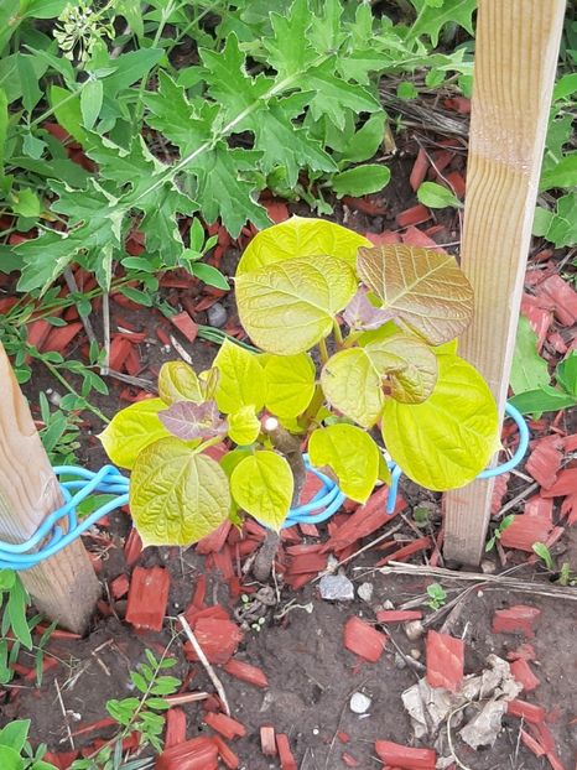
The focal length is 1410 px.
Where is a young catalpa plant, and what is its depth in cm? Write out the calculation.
Location: (308, 395)
Endpoints: (130, 488), (472, 298)
Span in the image = sqrt((472 - 130)**2 + (488 - 298)**2) = 391 px
Real span ~ 30.8 cm
Distance = focal length * real span / span in the image = 1410 * 30.8 / 391 = 111.1 cm
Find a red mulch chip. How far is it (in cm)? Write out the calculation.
Location: (147, 598)
Endpoints: (144, 628), (152, 567)
Span in the image = sqrt((152 - 144)**2 + (628 - 567)**2) = 62 px
Real span ~ 6.4 cm
Distance = focal length * real span / span in the image = 1410 * 6.4 / 62 = 145.5 cm
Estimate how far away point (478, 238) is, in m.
1.115
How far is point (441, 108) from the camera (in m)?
1.833
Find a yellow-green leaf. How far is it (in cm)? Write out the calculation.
Location: (445, 428)
Endpoints: (414, 479), (477, 372)
Span in the image = sqrt((477 - 414)**2 + (479 - 372)**2) = 124 px
Real span ~ 10.1 cm
Distance = focal length * real span / span in the image = 1410 * 10.1 / 124 = 114.8 cm
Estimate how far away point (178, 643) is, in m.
1.462
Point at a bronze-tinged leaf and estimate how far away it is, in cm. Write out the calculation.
Location: (419, 289)
Endpoints: (360, 248), (468, 323)
Span in the image = sqrt((468 - 360)**2 + (323 - 248)**2) = 131 px
Real span ~ 10.1 cm
Distance = focal length * real span / span in the image = 1410 * 10.1 / 131 = 108.7 cm
